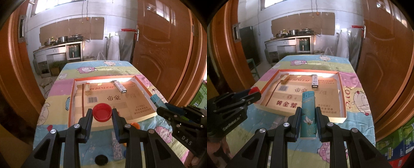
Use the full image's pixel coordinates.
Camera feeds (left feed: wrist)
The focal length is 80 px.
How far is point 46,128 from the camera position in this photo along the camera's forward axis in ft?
0.576

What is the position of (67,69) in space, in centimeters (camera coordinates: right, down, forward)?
(-24.3, -14.6, 49.7)

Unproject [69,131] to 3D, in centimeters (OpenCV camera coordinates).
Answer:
(-3.2, 4.0, 6.5)

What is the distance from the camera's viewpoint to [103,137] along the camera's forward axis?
0.182m

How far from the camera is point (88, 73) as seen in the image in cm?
44.1

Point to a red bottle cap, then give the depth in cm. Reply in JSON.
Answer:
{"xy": [102, 112], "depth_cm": 11.9}

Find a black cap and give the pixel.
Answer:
(101,160)

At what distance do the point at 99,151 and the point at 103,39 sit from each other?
2185mm

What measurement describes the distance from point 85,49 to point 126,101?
198.4 cm

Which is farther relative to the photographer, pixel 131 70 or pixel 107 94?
pixel 131 70

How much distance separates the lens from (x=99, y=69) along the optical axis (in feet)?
1.609

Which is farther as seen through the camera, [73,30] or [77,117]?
[73,30]

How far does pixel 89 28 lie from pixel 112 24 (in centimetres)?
59.3

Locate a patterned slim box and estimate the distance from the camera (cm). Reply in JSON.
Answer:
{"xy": [117, 148], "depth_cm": 14.4}

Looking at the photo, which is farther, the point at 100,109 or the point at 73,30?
the point at 73,30

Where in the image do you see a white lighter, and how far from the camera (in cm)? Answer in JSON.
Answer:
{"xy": [120, 87], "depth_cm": 32.3}

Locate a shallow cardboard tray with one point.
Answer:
(144, 85)

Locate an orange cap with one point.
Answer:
(135, 124)

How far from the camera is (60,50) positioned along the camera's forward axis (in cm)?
132.9

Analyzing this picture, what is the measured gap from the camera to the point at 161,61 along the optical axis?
53.0 centimetres

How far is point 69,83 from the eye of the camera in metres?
0.361

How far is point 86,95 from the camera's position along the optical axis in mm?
289

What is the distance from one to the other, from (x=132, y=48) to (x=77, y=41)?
1.037m
